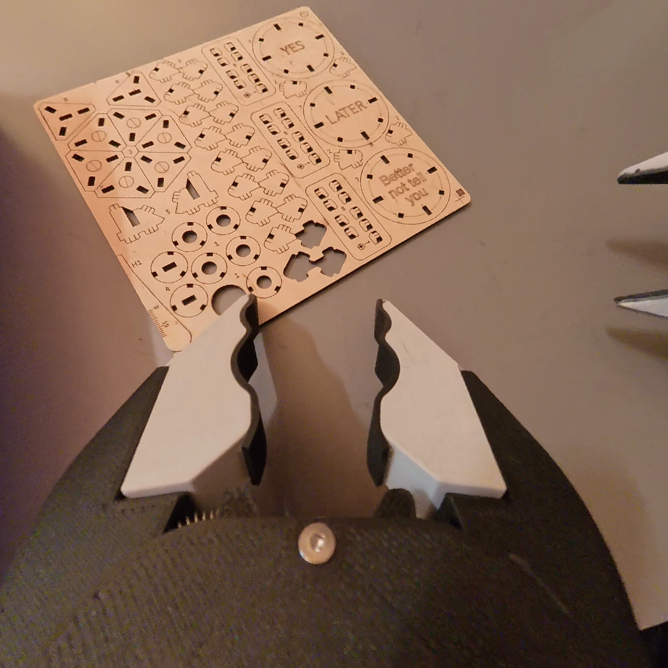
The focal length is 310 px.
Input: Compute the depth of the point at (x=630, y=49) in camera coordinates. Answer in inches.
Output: About 9.4 in from the camera.
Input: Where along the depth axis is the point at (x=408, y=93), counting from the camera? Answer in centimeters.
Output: That's 20.6 cm.
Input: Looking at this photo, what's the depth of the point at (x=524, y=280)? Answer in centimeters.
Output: Somewhere near 17.9 cm.
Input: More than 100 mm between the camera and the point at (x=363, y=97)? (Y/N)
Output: Y
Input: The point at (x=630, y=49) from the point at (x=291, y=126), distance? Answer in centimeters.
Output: Best guess: 26.7 cm.
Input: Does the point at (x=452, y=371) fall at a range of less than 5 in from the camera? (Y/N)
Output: Y
